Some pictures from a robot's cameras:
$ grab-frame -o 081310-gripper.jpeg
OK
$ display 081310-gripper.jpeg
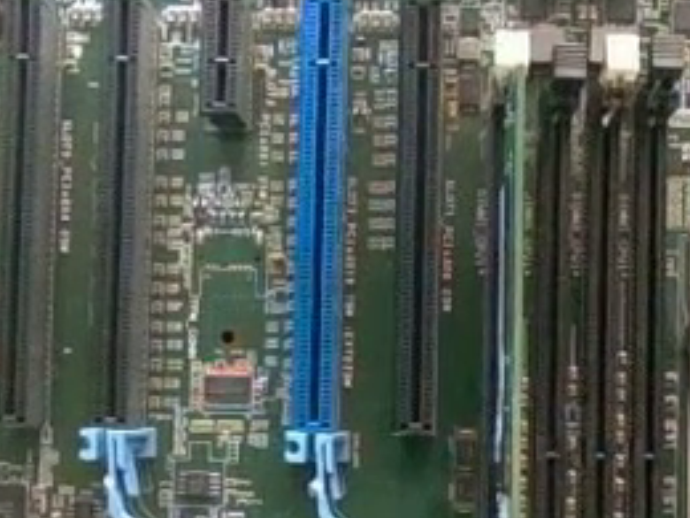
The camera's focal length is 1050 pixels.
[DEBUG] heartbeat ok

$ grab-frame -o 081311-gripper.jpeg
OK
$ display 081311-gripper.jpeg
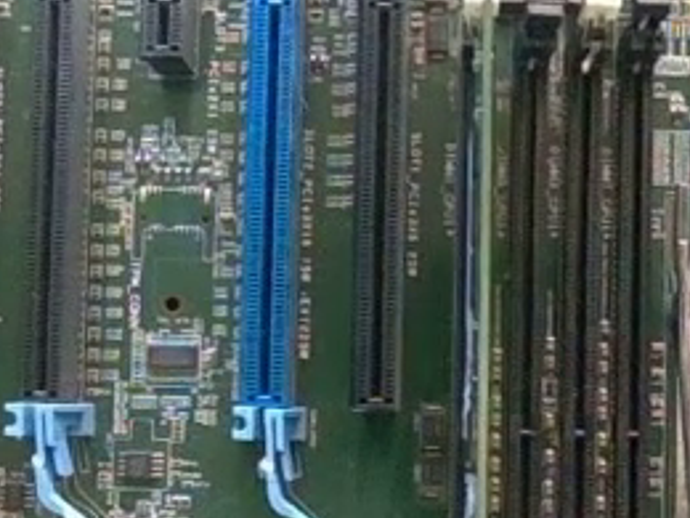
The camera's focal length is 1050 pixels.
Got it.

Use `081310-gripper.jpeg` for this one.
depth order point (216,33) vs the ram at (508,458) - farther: point (216,33)
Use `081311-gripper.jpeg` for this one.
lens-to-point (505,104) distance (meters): 0.209
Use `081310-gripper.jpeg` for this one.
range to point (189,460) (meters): 0.224
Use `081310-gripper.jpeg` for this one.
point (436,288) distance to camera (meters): 0.222
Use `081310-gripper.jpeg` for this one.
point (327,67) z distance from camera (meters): 0.226
